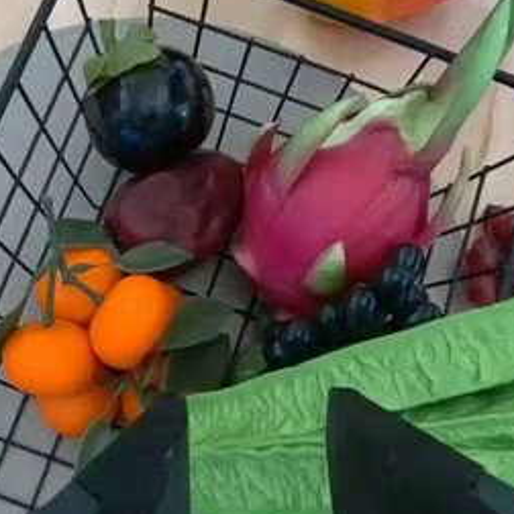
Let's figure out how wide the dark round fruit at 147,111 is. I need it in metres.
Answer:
About 0.063 metres, judging by the image.
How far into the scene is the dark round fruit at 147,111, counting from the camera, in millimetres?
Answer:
Around 307 millimetres.
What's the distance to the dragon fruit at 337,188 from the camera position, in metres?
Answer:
Roughly 0.289 metres from the viewpoint.
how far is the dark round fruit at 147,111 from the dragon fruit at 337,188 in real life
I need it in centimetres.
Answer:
~9.5 centimetres
